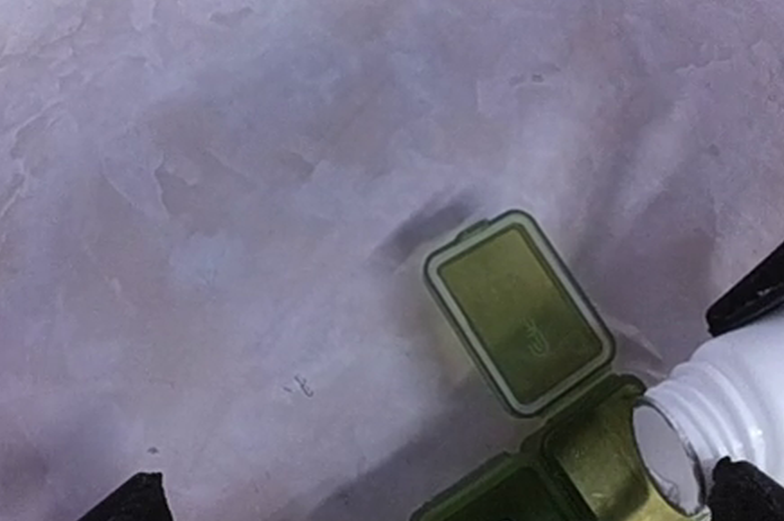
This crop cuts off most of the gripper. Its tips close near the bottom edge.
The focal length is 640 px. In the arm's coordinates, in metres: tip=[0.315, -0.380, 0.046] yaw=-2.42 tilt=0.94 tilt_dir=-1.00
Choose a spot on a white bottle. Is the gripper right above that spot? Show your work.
White bottle: pixel (777, 385)
Spot straight below the gripper: (425, 509)
Offset right in the picture ≈ 0.056 m
Offset up in the picture ≈ 0.016 m
Picture right, in the arm's axes = (cos(yaw), sin(yaw)) = (cos(-2.42), sin(-2.42)) = (-0.751, -0.661)
Picture up, in the arm's axes = (-sin(yaw), cos(yaw)) = (0.661, -0.751)
Move = offset right × picture right + offset up × picture up = 0.056 × (-0.751, -0.661) + 0.016 × (0.661, -0.751) = (-0.031, -0.049) m
New position = tip + move = (0.315, -0.380) + (-0.031, -0.049) = (0.284, -0.429) m
Length of the move = √((-0.031)² + (-0.049)²) = 0.058 m
Lined up (within 0.02 m)? 0.058 ≥ 0.02, so no
